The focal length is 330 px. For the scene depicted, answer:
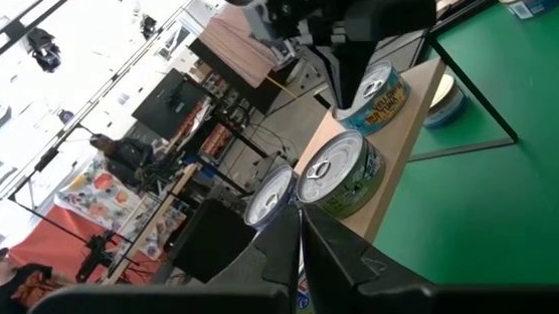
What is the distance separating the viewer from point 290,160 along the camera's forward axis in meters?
3.414

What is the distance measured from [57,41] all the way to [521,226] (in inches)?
176.94

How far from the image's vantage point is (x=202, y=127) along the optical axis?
3262 millimetres

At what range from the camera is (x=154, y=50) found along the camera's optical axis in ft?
13.730

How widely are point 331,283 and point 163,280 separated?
2.883 metres

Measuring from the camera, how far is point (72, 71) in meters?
3.684

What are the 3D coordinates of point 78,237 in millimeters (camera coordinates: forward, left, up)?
(3487, 2213, -886)

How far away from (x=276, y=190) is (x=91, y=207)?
398.2cm

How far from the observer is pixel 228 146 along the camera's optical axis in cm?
419.4

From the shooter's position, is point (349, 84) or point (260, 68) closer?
point (349, 84)

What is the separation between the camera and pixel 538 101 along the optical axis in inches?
15.65

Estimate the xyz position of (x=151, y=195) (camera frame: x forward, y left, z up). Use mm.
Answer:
(3056, 1223, -364)

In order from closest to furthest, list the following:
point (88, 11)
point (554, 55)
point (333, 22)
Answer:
1. point (333, 22)
2. point (554, 55)
3. point (88, 11)

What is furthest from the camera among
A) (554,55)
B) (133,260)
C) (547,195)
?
(133,260)

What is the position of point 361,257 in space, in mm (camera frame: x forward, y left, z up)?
(68, -17, -21)

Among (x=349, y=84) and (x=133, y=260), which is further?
(x=133, y=260)

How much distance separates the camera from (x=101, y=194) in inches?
145.95

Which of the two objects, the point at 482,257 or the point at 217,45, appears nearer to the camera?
the point at 482,257

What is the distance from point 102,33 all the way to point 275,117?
2.490 metres

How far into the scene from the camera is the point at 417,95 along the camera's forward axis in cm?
33.3

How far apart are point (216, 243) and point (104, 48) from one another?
113.49 inches

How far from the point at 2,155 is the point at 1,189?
0.355 metres

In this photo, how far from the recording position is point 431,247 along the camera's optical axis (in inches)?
15.22
